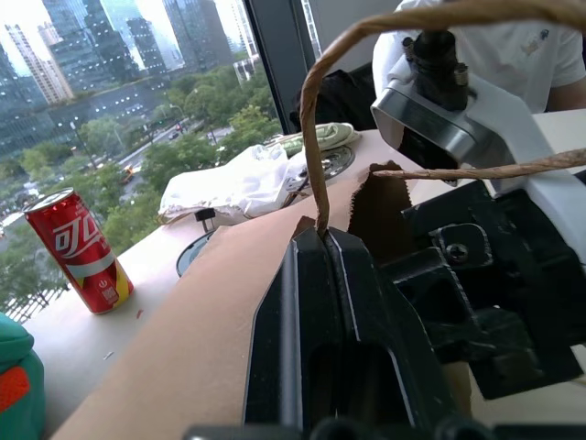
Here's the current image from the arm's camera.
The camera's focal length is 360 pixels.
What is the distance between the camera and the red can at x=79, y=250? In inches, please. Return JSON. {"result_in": 16.3}
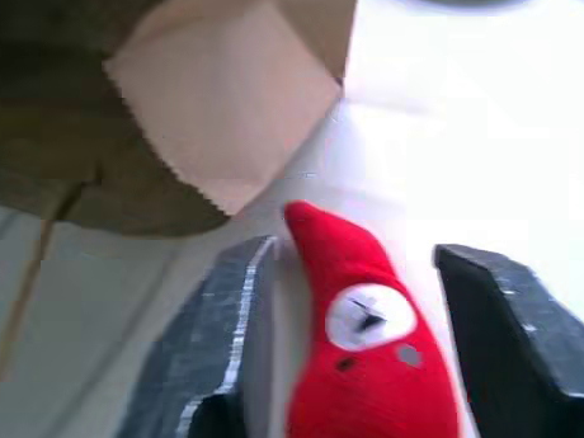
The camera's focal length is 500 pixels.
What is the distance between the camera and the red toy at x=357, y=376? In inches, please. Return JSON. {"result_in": 5.4}
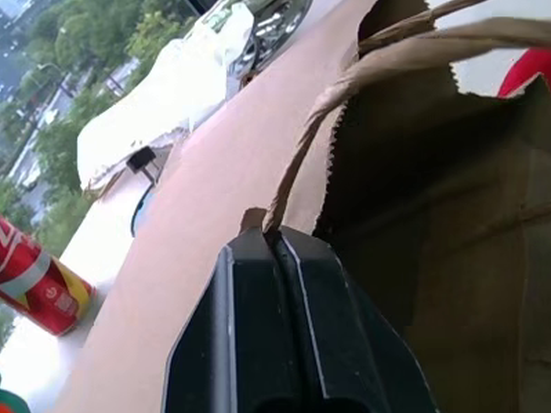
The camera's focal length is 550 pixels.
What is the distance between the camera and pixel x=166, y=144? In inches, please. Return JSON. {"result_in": 22.3}
